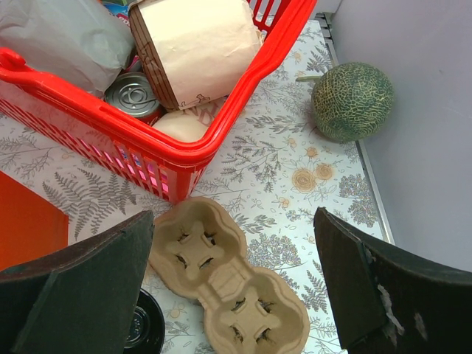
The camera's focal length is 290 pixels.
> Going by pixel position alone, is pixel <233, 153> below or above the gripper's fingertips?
Above
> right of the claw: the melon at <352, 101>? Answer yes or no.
Yes
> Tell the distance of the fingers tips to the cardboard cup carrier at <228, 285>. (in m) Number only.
0.196
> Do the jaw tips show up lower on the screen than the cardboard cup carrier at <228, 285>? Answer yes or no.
No
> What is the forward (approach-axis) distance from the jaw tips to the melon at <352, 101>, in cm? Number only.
26.2
